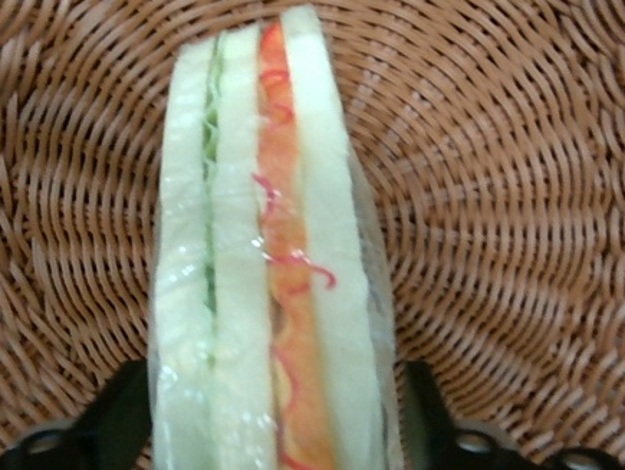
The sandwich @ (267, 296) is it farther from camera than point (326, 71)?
Nope.

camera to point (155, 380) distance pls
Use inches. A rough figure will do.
5 in or so.

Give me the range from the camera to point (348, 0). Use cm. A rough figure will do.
Depth: 19 cm.

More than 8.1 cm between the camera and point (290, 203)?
Yep.

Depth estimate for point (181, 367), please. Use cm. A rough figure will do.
That's 12 cm.

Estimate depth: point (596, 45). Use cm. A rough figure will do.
Its depth is about 18 cm.

